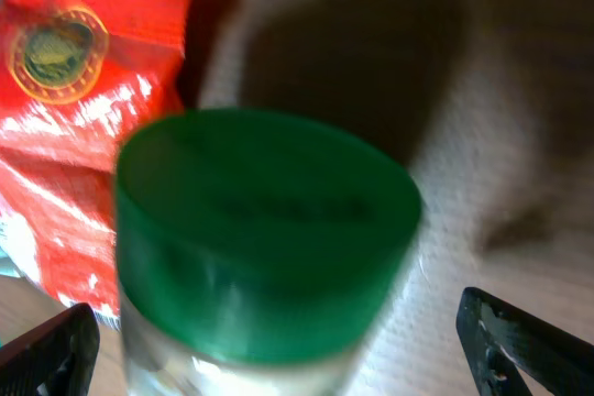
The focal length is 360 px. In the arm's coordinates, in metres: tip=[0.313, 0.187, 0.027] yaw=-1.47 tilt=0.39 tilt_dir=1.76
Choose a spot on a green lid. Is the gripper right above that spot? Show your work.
Green lid: pixel (270, 209)
Spot straight below the gripper: (309, 250)
Offset right in the picture: about 0.002 m
Offset up in the picture: about 0.039 m
Picture right, in the arm's axes = (cos(yaw), sin(yaw)) = (cos(-1.47), sin(-1.47)) = (0.101, -0.995)
Picture up, in the arm's axes = (-sin(yaw), cos(yaw)) = (0.995, 0.101)
Move = offset right * picture right + offset up * picture up = 0.002 * (0.101, -0.995) + 0.039 * (0.995, 0.101) = (0.039, 0.002) m
New position = tip + move = (0.313, 0.187) + (0.039, 0.002) = (0.352, 0.189) m
Distance to move = sqrt(0.039^2 + 0.002^2) = 0.039 m
Lined up (within 0.02 m)? 0.039 >= 0.02, so no
